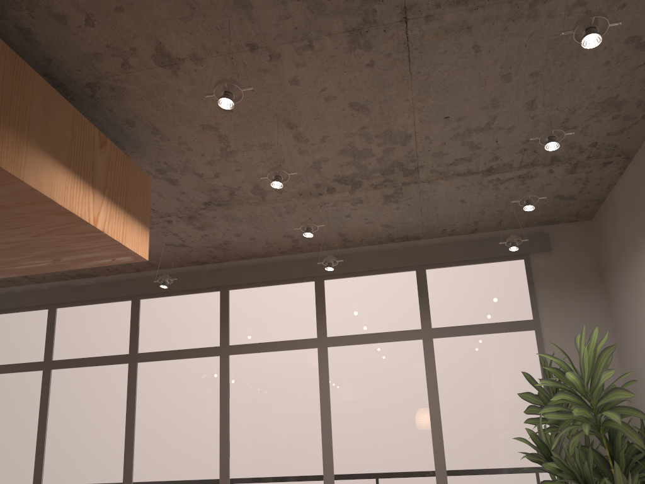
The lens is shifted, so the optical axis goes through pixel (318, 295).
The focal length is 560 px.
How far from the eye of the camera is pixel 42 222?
2.89 meters

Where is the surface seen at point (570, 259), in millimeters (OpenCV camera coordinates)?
(2358, -343, 5203)

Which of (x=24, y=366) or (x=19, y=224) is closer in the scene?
(x=19, y=224)

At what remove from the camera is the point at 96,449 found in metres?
5.69

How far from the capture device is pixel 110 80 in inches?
119

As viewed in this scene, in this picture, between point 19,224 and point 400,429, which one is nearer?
point 19,224

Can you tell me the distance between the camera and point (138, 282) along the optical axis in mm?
6043

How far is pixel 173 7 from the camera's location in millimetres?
2553

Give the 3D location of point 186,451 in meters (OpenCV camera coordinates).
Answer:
(-1.31, 1.53, 5.49)

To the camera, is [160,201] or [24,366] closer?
[160,201]

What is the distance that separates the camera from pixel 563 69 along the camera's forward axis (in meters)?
3.10

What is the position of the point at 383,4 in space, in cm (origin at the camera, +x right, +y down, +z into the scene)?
(31, -136, 259)

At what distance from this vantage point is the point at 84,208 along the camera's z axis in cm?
289

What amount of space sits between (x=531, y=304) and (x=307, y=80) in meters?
3.17

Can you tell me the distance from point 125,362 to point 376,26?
4.40 meters

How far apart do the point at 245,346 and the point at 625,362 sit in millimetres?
3472

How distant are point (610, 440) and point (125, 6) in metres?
3.89

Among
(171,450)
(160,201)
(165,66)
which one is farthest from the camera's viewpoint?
(171,450)

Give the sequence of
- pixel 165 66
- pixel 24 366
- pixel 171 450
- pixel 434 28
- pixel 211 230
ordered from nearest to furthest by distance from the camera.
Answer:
1. pixel 434 28
2. pixel 165 66
3. pixel 211 230
4. pixel 171 450
5. pixel 24 366

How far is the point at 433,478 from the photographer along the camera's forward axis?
4956 millimetres

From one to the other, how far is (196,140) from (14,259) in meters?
1.34

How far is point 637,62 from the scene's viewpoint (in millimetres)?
3072

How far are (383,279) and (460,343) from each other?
97 cm
